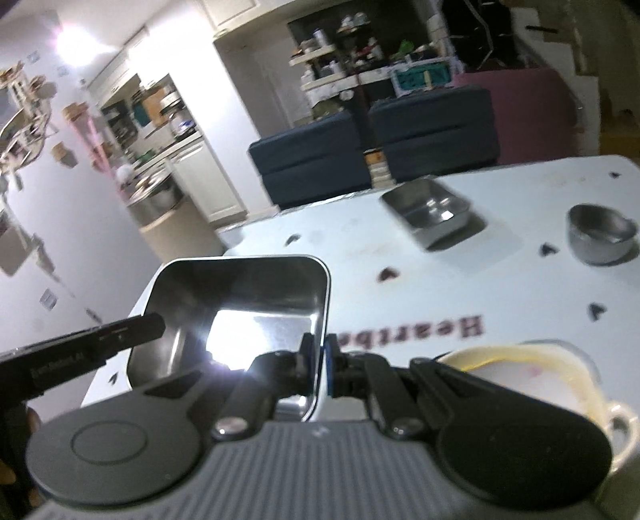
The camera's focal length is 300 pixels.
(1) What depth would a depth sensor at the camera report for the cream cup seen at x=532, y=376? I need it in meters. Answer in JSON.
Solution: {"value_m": 0.23}
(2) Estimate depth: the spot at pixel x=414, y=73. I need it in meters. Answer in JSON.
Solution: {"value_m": 1.52}
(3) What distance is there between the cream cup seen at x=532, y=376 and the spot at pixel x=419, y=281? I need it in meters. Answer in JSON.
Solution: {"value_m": 0.19}
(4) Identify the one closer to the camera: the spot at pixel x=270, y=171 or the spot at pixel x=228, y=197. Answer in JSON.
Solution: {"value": "spot at pixel x=270, y=171"}
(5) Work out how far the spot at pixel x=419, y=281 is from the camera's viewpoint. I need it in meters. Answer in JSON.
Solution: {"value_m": 0.38}
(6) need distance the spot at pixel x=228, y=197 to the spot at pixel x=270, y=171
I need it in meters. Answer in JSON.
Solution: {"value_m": 1.74}
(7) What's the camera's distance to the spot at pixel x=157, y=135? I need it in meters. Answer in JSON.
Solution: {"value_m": 2.72}
